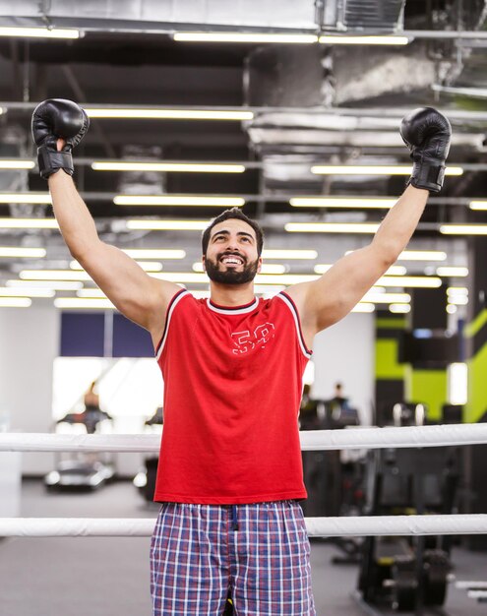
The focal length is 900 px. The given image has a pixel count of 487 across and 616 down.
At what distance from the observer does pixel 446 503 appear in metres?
6.43

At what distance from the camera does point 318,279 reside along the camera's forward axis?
2.05 metres

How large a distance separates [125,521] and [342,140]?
16.8ft

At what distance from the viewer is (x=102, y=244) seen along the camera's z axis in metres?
2.04

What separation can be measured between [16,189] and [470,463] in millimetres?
5199

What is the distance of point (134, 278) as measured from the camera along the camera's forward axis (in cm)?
202

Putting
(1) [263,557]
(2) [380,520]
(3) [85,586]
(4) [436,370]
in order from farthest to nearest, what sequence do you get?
(4) [436,370] > (3) [85,586] > (2) [380,520] > (1) [263,557]

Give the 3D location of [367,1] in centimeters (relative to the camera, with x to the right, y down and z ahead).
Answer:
(66, -163, 480)

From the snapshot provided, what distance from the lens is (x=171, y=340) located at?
6.46 ft

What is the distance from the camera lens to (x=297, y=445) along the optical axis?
6.30 feet

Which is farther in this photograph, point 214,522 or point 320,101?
point 320,101

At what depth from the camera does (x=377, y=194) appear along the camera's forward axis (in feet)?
27.9

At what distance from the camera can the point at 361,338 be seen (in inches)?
648

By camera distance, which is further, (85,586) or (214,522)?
(85,586)

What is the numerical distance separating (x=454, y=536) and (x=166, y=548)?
274 inches

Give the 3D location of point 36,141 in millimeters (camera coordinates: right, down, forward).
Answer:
(-480, -388, 2102)

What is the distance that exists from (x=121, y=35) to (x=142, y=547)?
4342mm

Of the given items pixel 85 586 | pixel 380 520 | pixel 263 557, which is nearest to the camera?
pixel 263 557

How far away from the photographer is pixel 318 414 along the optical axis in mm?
9133

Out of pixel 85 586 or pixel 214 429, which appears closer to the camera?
pixel 214 429

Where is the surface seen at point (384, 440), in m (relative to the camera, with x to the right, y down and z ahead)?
(0.36, 0.34, 2.30)

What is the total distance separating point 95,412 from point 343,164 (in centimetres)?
774

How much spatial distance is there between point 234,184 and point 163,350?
35.4ft
